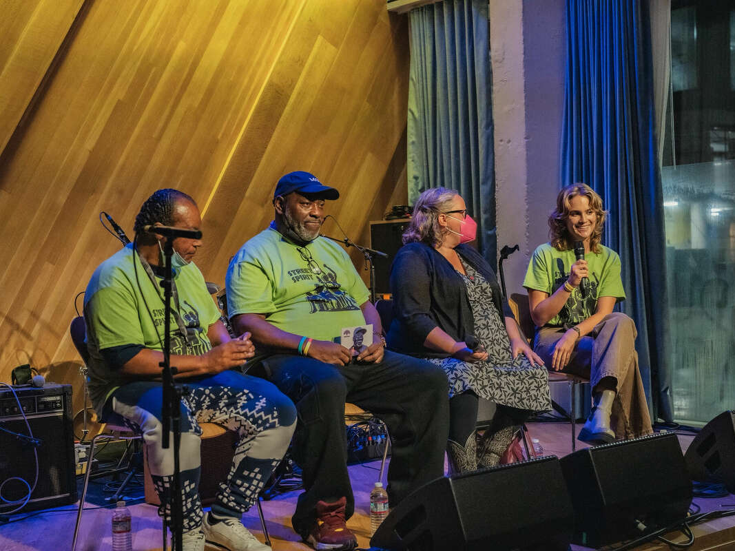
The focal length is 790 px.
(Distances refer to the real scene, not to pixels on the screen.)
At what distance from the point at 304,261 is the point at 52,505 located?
150cm

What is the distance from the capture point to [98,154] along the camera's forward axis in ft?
14.4

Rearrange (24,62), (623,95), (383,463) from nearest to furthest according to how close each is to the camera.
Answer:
1. (383,463)
2. (24,62)
3. (623,95)

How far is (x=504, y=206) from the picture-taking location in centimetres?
523

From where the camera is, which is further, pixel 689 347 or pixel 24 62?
pixel 689 347

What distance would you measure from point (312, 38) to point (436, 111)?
1.13 meters

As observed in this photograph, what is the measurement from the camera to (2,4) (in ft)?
12.4

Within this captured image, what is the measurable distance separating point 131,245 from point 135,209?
1.95m

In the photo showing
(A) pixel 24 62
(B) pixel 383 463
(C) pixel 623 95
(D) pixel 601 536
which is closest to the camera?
(D) pixel 601 536

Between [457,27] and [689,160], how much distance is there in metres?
1.88

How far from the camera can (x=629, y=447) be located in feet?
8.53

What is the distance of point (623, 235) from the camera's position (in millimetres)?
4774

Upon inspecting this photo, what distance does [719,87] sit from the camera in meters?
4.76

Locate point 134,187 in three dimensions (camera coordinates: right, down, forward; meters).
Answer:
(-1.33, -0.50, 4.54)

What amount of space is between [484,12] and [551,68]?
2.62 ft

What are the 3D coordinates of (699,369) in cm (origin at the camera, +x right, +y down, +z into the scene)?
(207, 59, 488)

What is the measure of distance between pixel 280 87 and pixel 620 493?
348cm

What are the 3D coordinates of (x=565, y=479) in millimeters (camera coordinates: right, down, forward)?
(663, 682, 2620)

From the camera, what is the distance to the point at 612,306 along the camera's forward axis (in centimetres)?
381

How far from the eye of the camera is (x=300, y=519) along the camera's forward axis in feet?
8.91

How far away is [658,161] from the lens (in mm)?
4835

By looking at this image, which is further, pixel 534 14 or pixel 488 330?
pixel 534 14
